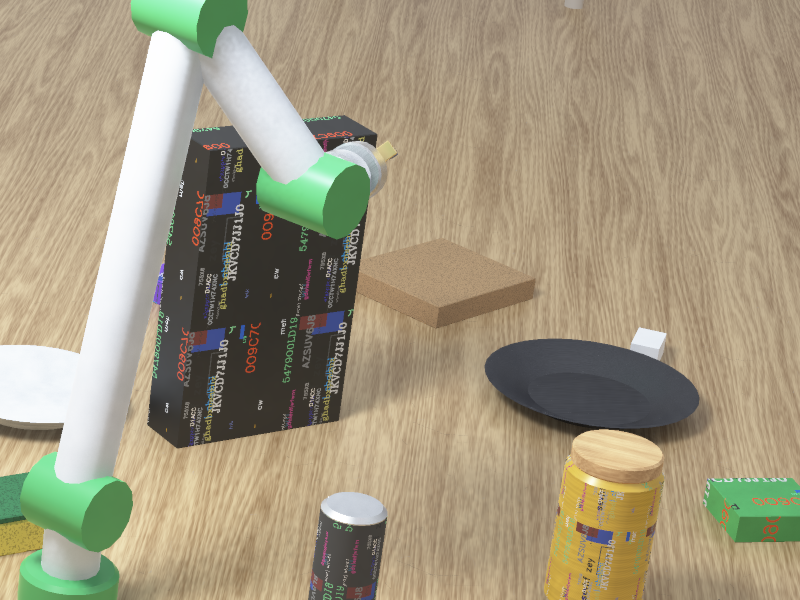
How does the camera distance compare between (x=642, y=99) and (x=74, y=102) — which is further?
(x=642, y=99)

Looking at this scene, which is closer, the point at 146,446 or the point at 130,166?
the point at 130,166

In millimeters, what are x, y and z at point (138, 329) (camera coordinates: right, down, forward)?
(-204, 23, 2139)

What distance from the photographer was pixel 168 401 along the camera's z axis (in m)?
2.52

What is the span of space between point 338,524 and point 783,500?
0.56 metres

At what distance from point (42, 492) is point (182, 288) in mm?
363

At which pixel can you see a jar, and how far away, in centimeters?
(605, 518), 227.1 centimeters

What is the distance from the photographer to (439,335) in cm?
286.1

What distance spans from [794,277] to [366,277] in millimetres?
548

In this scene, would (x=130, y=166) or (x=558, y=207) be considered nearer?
(x=130, y=166)

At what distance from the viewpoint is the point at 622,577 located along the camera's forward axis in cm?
229.4

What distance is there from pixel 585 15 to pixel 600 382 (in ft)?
4.67

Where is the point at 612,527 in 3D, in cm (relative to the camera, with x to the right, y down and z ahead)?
(17.6, 18.9, 227.3)

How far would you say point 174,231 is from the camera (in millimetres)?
2479

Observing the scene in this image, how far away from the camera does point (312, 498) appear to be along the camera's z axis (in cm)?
246.2

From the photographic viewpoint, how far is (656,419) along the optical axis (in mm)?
2704

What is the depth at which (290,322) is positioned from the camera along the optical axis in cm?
254.3

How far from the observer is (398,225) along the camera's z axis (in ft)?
10.35
